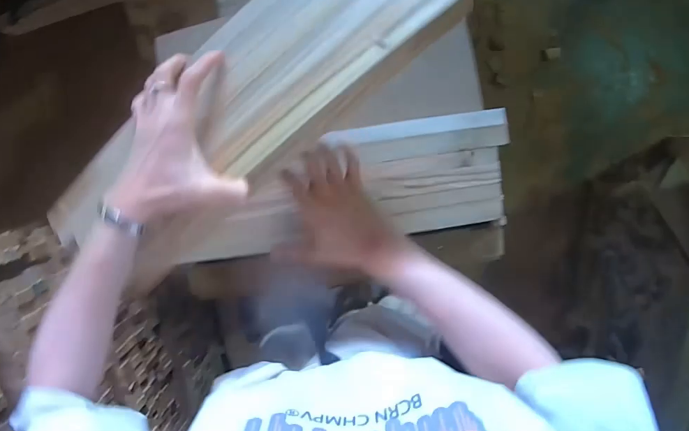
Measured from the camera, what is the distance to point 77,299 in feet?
1.032

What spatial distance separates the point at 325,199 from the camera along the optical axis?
1.567 feet

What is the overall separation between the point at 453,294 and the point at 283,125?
23.1cm

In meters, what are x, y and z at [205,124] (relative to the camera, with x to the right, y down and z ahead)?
(-0.127, -0.083, 0.373)

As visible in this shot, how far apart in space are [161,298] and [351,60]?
0.918 meters

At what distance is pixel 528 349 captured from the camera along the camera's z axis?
1.241ft

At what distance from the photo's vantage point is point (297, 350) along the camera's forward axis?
54.8cm

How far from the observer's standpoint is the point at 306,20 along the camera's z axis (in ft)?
1.168

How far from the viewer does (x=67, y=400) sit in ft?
0.973

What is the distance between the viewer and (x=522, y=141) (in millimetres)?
1315

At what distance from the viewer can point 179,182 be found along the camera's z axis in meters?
0.343

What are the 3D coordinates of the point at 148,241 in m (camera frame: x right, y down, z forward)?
(-0.185, 0.026, 0.378)

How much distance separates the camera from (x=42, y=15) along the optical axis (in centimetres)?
91.1

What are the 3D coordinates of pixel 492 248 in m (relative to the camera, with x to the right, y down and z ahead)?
(0.211, 0.047, 0.585)
